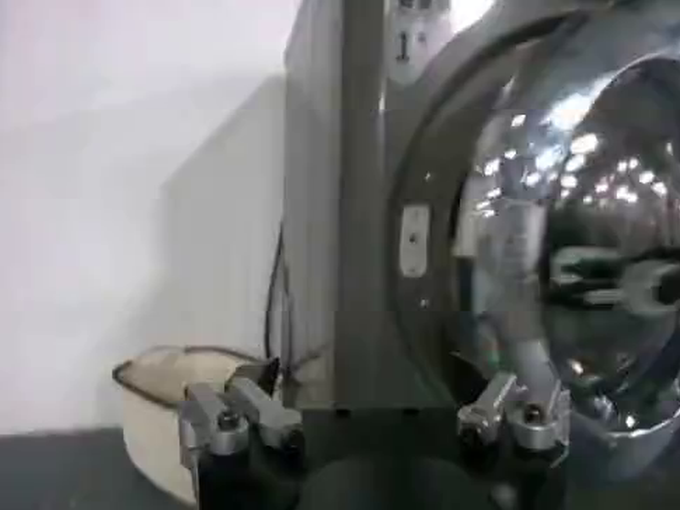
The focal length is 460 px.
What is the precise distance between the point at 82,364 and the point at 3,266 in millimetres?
343

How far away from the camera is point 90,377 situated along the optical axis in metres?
1.311

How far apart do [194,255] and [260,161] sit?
0.328 meters

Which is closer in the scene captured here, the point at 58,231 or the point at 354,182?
the point at 354,182

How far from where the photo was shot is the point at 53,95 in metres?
1.268

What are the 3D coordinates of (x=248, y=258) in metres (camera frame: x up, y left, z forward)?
(-0.010, 0.262, 1.338)

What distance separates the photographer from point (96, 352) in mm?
1310

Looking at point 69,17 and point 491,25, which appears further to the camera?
point 69,17

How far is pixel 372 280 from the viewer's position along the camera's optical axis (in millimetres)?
564

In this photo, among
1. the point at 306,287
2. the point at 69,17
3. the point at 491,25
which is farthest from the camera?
the point at 69,17

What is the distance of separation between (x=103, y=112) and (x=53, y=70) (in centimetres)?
16.8

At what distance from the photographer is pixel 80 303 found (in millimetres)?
1299

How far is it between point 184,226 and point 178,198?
0.081m

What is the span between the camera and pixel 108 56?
1279 millimetres

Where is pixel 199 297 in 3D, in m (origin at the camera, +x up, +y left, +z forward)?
(-0.123, 0.402, 1.331)

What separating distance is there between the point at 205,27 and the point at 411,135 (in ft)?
3.344

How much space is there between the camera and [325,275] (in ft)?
2.034

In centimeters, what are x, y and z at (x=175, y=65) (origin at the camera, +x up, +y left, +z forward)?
(53.3, 46.0, 129.7)

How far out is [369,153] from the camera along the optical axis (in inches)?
21.28

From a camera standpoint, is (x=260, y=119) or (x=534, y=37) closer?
(x=534, y=37)

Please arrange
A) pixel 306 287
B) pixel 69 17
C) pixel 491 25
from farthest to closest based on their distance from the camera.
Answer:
pixel 69 17 → pixel 306 287 → pixel 491 25

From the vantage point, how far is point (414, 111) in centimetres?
54.0

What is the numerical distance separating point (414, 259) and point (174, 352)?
937 millimetres
